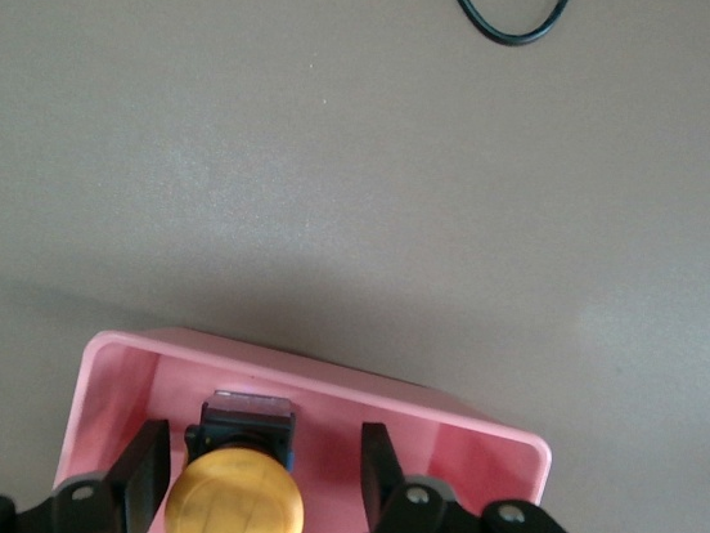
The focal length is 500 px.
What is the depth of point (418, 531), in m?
0.100
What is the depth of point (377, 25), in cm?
21.5
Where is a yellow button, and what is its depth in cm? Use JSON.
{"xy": [234, 515], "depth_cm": 13.5}
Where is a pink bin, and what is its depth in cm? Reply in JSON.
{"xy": [157, 374], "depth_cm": 21.1}
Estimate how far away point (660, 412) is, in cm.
22.6
